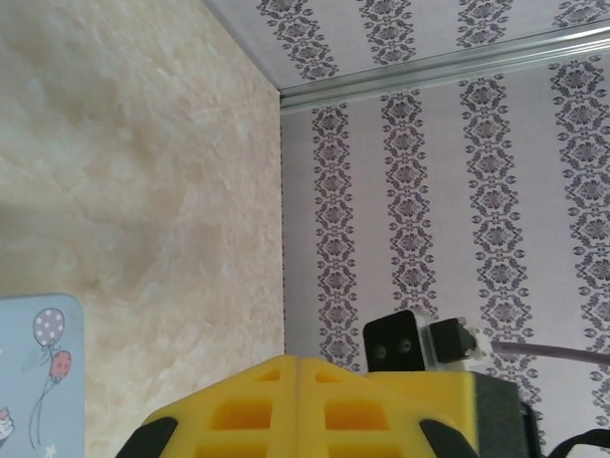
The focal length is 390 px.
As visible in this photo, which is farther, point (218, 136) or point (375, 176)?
point (375, 176)

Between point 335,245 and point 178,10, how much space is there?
1.442 feet

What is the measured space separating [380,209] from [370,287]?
138 mm

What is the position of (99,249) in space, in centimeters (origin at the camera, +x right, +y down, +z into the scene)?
(-15.9, 1.6, 29.7)

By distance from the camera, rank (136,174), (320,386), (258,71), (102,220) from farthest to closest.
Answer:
(258,71) > (136,174) > (102,220) > (320,386)

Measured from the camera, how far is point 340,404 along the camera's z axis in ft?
0.235

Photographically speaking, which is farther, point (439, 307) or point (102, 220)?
point (439, 307)

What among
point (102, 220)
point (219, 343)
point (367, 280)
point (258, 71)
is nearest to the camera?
point (102, 220)

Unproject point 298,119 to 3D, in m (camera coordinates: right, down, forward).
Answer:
(-0.014, -0.214, 0.773)

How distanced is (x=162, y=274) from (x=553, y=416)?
0.583 m

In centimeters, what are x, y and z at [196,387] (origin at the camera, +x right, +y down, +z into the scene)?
(-11.2, 16.4, 39.9)

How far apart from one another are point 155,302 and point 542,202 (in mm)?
580

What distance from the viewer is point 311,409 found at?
6.6 cm

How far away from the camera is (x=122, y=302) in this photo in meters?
0.315

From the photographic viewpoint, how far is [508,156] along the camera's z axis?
641mm

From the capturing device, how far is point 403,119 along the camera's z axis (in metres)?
0.708

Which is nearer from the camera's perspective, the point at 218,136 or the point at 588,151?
the point at 218,136

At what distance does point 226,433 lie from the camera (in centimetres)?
5.8

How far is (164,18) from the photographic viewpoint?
0.399 metres

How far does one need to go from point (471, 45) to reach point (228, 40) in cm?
39.8

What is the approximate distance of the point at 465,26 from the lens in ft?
1.976

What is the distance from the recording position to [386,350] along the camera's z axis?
0.238 m

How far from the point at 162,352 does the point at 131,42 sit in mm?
284
